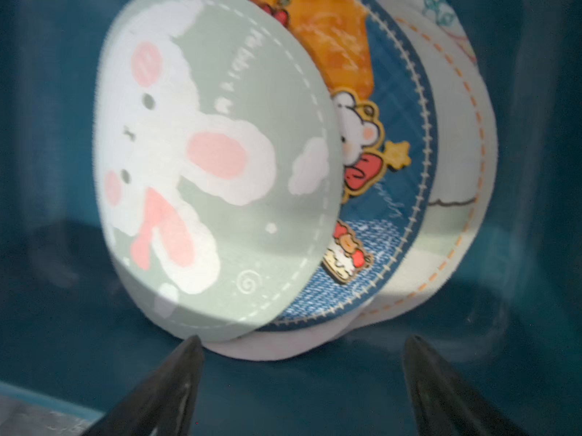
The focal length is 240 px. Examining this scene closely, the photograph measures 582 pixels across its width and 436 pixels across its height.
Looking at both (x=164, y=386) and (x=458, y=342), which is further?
(x=458, y=342)

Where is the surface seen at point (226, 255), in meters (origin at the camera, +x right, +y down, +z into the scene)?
(-0.036, 0.019, 0.138)

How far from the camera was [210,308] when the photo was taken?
145 mm

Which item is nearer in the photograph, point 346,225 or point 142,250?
point 346,225

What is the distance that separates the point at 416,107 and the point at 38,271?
0.265 metres

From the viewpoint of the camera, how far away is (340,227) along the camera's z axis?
12.9cm

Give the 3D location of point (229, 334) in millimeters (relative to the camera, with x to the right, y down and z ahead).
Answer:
(-36, 63, 145)

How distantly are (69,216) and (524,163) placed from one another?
11.98 inches

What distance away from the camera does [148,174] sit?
144 mm

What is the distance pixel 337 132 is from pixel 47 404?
0.601ft

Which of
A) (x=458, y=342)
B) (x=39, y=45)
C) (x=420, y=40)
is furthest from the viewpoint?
(x=39, y=45)

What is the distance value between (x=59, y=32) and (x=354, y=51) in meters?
0.207

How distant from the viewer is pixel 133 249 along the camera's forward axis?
0.514ft

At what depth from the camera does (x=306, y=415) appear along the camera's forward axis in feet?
0.393

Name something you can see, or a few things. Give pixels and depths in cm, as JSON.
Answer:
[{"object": "box", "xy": [26, 189], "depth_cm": 17.9}, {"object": "top rabbit coaster", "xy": [215, 169], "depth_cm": 13.1}]

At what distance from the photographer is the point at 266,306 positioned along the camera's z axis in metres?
0.138

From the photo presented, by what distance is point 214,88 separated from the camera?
12.4 centimetres

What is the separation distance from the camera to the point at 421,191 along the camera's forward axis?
0.402 ft
